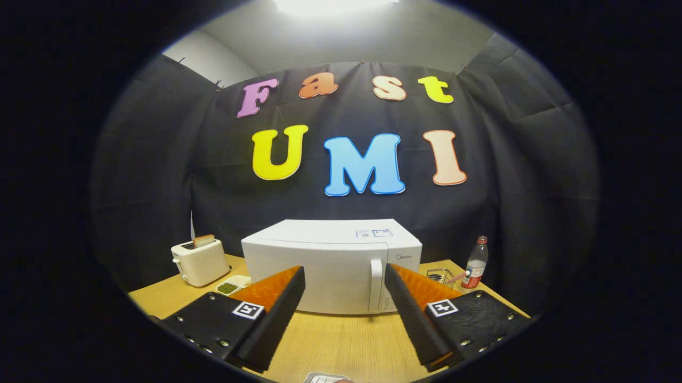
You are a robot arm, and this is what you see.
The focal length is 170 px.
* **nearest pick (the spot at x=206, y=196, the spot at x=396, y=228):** spot at x=396, y=228
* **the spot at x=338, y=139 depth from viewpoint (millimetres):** 734
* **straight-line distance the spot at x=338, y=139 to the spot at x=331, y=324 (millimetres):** 772
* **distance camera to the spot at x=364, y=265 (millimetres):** 314
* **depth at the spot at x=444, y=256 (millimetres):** 630
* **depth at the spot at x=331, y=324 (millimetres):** 304
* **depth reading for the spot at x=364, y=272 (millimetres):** 315
